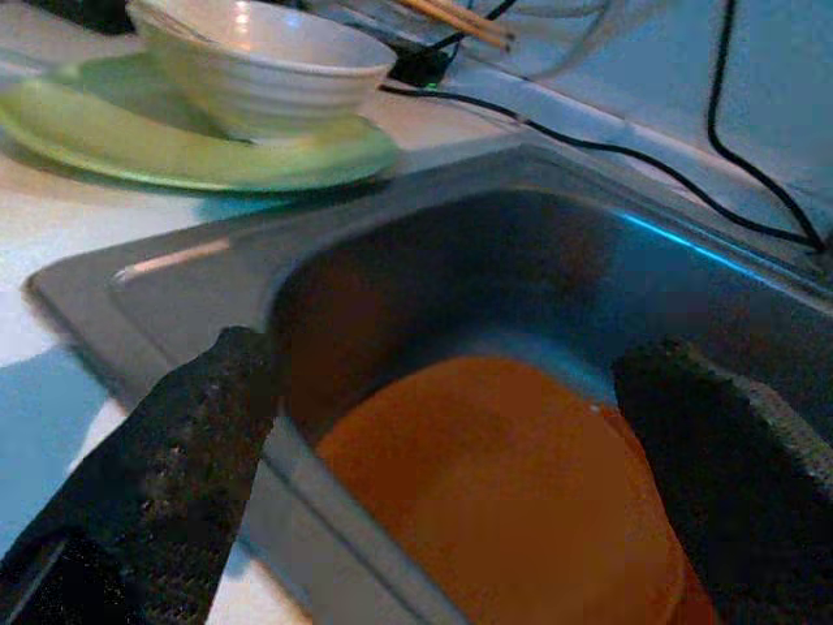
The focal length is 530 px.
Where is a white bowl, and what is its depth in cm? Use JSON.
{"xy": [279, 72], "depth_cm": 26.3}
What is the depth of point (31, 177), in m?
0.255
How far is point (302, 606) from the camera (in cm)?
12.9
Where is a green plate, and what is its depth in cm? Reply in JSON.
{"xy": [108, 116], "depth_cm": 31.5}
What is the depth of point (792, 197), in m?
0.412
